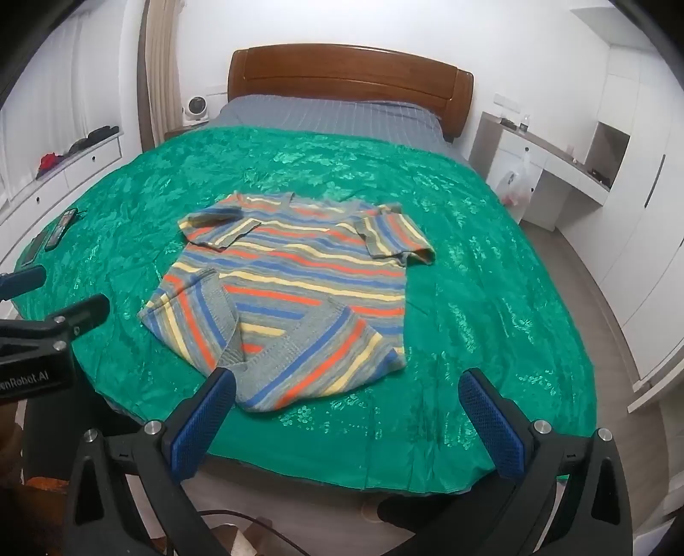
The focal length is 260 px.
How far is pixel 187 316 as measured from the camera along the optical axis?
301mm

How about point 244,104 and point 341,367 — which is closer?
point 341,367

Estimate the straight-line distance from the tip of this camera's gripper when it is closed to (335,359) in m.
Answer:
0.17

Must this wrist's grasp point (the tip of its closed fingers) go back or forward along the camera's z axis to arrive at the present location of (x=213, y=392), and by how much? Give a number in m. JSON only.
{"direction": "back", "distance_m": 0.041}

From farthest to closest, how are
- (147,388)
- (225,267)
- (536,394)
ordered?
(225,267)
(536,394)
(147,388)

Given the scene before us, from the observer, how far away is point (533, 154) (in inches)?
46.96

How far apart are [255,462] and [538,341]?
43.6 cm

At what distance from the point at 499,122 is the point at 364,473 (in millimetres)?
2096

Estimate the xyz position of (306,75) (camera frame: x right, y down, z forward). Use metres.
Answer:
(-0.261, -1.498, 1.360)

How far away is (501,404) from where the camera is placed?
0.08m

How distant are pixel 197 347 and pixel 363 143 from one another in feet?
3.17

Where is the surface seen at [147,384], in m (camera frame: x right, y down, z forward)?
(-0.238, 0.112, 0.241)

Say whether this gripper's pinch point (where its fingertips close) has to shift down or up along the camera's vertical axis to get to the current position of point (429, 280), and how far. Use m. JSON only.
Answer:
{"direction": "up", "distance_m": 0.054}

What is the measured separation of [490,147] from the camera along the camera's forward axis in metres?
1.35

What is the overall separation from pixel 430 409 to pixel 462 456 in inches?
2.92

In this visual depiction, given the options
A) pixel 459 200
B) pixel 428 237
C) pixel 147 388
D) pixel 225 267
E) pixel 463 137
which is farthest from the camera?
pixel 463 137

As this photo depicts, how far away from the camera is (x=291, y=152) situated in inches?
30.78

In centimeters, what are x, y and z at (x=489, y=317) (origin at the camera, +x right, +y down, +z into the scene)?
(22.5, 4.0, 36.6)

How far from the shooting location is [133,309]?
0.30m

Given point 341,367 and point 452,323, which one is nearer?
point 341,367

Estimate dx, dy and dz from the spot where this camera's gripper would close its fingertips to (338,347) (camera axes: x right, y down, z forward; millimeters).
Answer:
(-7, 29, 176)

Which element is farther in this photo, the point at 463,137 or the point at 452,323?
the point at 463,137

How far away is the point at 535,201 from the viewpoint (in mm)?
1796

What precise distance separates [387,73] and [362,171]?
1282mm

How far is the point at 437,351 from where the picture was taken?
12.47 inches

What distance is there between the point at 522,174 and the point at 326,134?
1.25 metres

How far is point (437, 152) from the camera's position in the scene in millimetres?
1045
